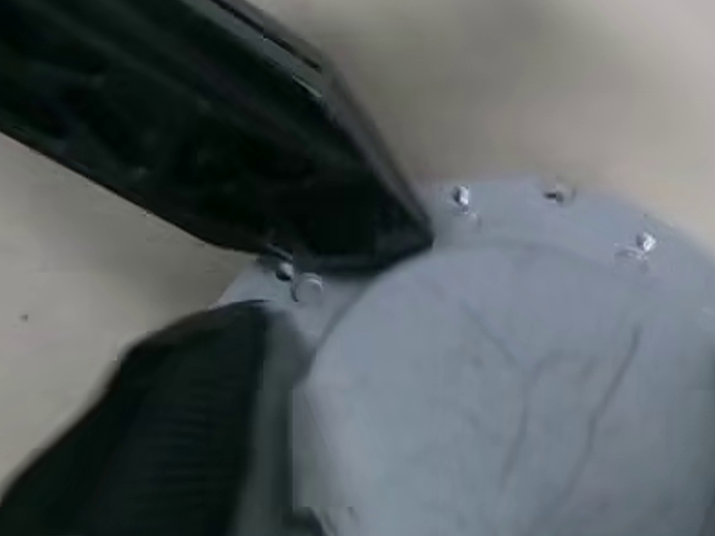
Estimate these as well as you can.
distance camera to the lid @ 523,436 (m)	0.086
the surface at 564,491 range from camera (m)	0.082
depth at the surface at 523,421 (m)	0.087
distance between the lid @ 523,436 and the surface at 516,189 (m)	0.041
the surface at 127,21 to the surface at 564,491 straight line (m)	0.074
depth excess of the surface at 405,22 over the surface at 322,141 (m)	0.086
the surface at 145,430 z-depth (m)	0.069
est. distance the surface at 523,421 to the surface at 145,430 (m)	0.044
